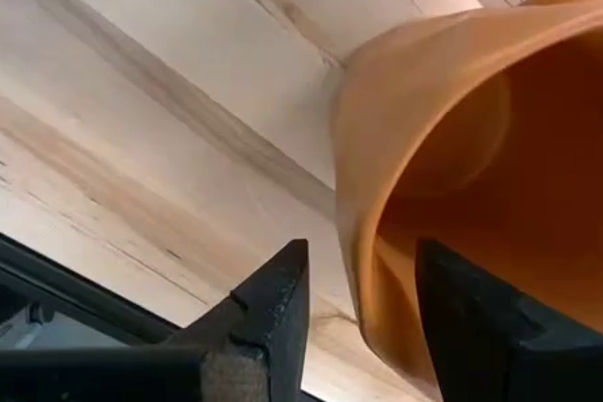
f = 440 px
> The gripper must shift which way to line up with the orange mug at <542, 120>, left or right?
Right
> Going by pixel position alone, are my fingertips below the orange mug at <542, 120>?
Yes
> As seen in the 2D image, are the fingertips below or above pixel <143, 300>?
Above
